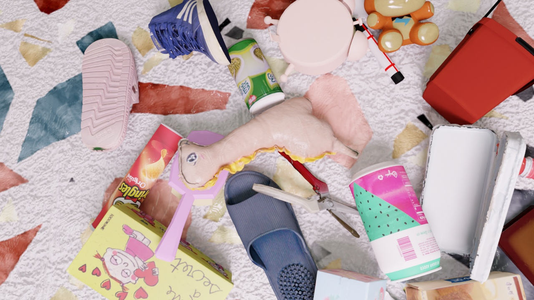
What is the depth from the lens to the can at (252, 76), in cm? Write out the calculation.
Opposite edges: (236, 41), (269, 108)
True size across the line of sight ≈ 12.9 cm
Apparent size = √((269 − 236)² + (108 − 41)²) = 75 px
Focal length ≈ 380 px
Distance from the camera = focal length × true size ÷ apparent size = 380 × 12.9 ÷ 75 = 65.4 cm
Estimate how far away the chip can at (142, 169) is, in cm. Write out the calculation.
Opposite edges: (165, 125), (94, 228)
True size across the line of sight ≈ 22.0 cm
Apparent size = √((165 − 94)² + (228 − 125)²) = 125 px
Distance from the camera = focal length × true size ÷ apparent size = 380 × 22.0 ÷ 125 = 66.9 cm
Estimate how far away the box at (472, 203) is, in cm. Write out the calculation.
Opposite edges: (513, 132), (471, 279)
True size across the line of sight ≈ 21.4 cm
Apparent size = √((513 − 471)² + (279 − 132)²) = 153 px
Distance from the camera = focal length × true size ÷ apparent size = 380 × 21.4 ÷ 153 = 53.2 cm
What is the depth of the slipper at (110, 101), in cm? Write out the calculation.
Opposite edges: (110, 38), (109, 150)
True size across the line of sight ≈ 20.5 cm
Apparent size = √((110 − 109)² + (150 − 38)²) = 112 px
Distance from the camera = focal length × true size ÷ apparent size = 380 × 20.5 ÷ 112 = 69.6 cm
